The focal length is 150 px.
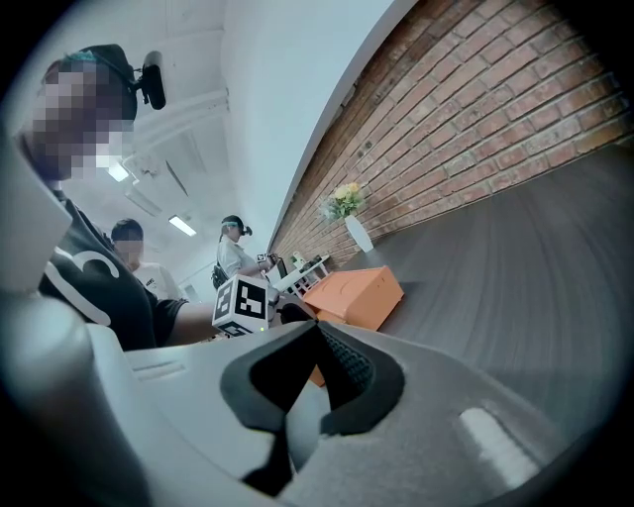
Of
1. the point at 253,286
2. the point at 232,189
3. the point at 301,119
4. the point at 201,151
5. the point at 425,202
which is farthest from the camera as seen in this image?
the point at 232,189

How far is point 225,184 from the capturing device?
9.102 ft

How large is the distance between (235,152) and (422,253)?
94.36 inches

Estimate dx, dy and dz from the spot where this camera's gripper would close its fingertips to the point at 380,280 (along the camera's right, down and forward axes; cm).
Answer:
(12.9, 0.5, 16.8)

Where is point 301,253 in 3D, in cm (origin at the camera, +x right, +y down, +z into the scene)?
(-23.0, 3.0, 212.5)

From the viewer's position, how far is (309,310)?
1.000 ft

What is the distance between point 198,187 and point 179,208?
0.639 metres

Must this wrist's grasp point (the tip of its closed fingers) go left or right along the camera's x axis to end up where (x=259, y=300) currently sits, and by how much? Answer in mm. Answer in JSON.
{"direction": "left", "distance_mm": 81}

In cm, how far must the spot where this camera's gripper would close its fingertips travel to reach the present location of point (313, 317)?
20.9

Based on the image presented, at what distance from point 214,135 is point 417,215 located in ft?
8.734

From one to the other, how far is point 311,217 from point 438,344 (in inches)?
51.82

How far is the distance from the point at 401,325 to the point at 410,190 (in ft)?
1.931

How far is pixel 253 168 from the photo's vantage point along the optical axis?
5.011 feet

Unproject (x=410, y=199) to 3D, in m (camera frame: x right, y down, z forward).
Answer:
(0.419, -0.232, 0.595)

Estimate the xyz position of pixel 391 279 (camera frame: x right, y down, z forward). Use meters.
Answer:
(0.151, 0.059, 0.284)

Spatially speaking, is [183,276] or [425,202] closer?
[425,202]

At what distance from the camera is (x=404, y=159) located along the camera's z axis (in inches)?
20.31

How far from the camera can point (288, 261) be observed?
2.991m

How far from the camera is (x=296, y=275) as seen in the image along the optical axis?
4.823ft

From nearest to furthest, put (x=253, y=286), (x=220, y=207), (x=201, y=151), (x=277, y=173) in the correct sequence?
(x=253, y=286)
(x=277, y=173)
(x=201, y=151)
(x=220, y=207)

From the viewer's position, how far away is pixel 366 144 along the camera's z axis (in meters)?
0.603

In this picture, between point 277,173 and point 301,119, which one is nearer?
point 301,119

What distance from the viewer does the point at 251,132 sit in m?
1.100

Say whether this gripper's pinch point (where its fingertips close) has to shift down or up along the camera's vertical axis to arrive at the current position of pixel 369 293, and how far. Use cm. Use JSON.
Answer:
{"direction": "down", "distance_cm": 2.5}

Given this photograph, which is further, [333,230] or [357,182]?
[333,230]

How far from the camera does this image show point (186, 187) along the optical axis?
214.2 centimetres

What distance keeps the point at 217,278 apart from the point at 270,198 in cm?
100.8
